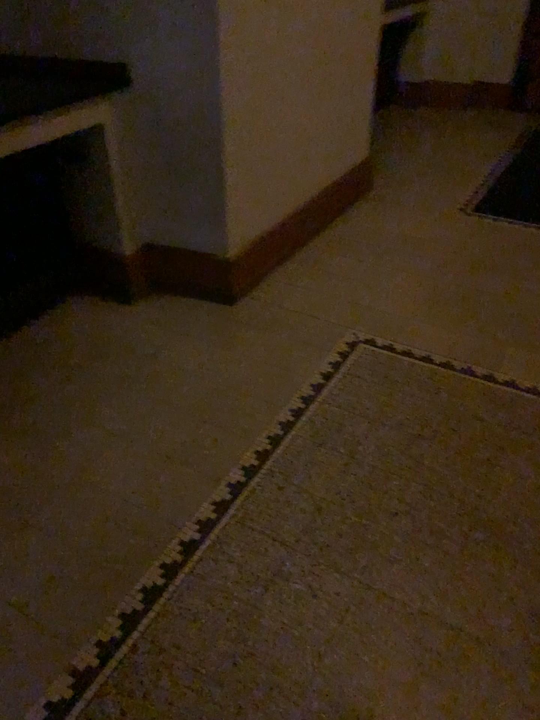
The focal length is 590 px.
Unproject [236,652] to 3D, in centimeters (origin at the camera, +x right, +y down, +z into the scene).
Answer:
(-8, 71, 140)

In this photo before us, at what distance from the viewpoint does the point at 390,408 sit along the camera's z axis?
2.12m

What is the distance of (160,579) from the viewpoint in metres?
1.56

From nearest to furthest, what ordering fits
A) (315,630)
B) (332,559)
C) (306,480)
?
(315,630) < (332,559) < (306,480)

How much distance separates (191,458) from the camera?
6.28 feet

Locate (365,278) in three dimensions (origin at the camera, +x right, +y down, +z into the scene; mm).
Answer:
(472, -360, 2900)

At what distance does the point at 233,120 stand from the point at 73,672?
196 cm

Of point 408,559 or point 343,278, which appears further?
point 343,278

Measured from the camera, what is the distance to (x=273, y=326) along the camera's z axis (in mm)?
2551

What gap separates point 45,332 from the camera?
2.49 meters

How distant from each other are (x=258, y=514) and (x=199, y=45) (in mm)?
1652

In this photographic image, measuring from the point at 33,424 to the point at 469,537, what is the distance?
1.45 metres

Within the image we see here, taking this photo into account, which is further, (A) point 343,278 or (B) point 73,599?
(A) point 343,278

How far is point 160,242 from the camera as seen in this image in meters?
2.68

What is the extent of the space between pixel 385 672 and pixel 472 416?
3.24 ft

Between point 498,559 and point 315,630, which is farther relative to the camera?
point 498,559

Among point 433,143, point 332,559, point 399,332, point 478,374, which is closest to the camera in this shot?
point 332,559

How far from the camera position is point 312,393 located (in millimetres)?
2184

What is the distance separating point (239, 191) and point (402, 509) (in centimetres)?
150

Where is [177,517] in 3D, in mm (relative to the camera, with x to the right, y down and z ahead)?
(-266, 479, 1725)

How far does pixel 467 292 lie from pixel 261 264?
0.97 meters

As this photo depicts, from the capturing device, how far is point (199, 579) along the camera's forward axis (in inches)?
61.5

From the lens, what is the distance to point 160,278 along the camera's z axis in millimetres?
2748
